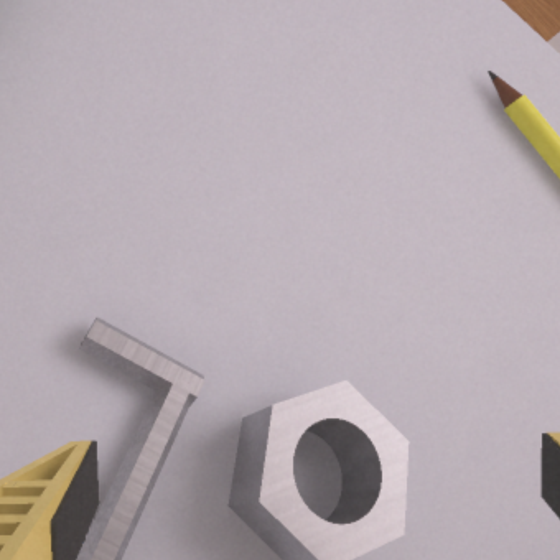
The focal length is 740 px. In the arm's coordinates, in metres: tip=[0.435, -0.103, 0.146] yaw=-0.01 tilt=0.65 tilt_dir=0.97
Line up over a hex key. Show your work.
Hex key: pixel (139, 457)
Going straight down, the gripper lands at: (218, 490)
Offset right in the image ≈ -0.019 m
Offset up in the image ≈ 0.006 m
Image right, in the arm's axes = (cos(yaw), sin(yaw)) = (cos(-0.01), sin(-0.01)) = (1.000, -0.010)
Image up, in the arm's axes = (-sin(yaw), cos(yaw)) = (0.010, 1.000)
Move = offset right · image right + offset up · image up = -0.019 · (1.000, -0.010) + 0.006 · (0.010, 1.000) = (-0.019, 0.006) m
New position = tip + move = (0.435, -0.103) + (-0.019, 0.006) = (0.416, -0.097) m
Distance to move = √((-0.019)² + 0.006²) = 0.01992 m
Lined up to begin with (within 0.02 m)? 0.01992 < 0.02, so yes
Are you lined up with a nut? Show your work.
Nut: pixel (361, 471)
Going straight down, the gripper lands at: (218, 490)
Offset right in the image ≈ 0.030 m
Offset up in the image ≈ 0.003 m
Image right, in the arm's axes = (cos(yaw), sin(yaw)) = (cos(-0.01), sin(-0.01)) = (1.000, -0.010)
Image up, in the arm's axes = (-sin(yaw), cos(yaw)) = (0.010, 1.000)
Move = offset right · image right + offset up · image up = 0.030 · (1.000, -0.010) + 0.003 · (0.010, 1.000) = (0.030, 0.003) m
New position = tip + move = (0.435, -0.103) + (0.030, 0.003) = (0.465, -0.100) m
Distance to move = √(0.030² + 0.003²) = 0.030 m
Lined up (within 0.02 m)? 0.030 ≥ 0.02, so no
